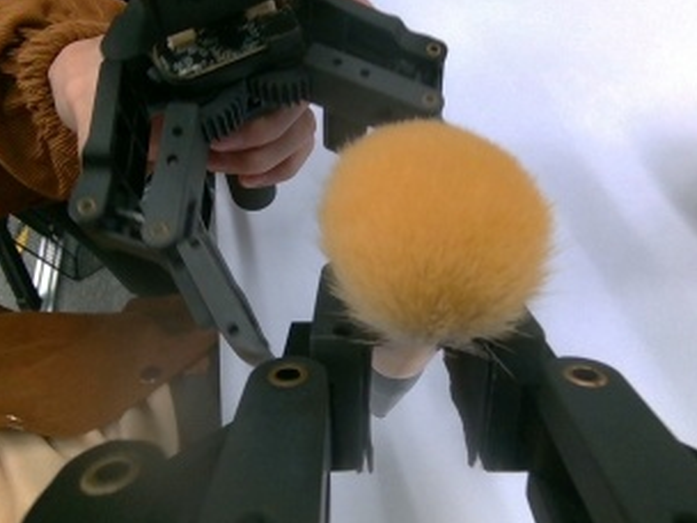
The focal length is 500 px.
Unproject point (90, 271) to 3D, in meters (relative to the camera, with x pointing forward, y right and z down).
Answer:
(1.329, -0.680, 0.027)

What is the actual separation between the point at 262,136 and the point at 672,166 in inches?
8.79

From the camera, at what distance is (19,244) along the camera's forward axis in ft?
4.563

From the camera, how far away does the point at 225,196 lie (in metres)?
0.364

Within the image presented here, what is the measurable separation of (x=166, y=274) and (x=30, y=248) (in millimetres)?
1122

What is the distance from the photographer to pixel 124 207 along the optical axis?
149 millimetres

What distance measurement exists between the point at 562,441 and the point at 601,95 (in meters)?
0.307

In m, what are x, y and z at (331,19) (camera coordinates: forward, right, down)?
(0.178, -0.006, -0.086)

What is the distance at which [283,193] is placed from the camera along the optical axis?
34.6 centimetres

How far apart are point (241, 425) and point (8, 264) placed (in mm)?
1480

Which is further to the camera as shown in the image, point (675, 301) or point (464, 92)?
point (464, 92)

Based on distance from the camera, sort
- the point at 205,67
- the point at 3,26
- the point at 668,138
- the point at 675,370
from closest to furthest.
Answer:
the point at 205,67
the point at 675,370
the point at 3,26
the point at 668,138

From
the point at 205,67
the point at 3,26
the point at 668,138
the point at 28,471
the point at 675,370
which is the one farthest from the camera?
the point at 28,471

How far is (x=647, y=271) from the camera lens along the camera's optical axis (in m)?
0.243

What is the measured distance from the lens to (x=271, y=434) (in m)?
0.059

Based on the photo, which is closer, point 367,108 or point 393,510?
point 367,108

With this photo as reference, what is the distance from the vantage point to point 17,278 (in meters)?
1.282

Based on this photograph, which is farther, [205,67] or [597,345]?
[597,345]

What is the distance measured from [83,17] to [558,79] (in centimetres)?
28.3

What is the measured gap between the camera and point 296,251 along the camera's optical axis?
0.316 m

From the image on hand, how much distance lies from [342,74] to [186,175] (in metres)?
0.063

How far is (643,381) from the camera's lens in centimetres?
21.8

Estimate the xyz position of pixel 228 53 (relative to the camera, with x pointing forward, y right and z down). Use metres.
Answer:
(0.163, -0.039, -0.068)
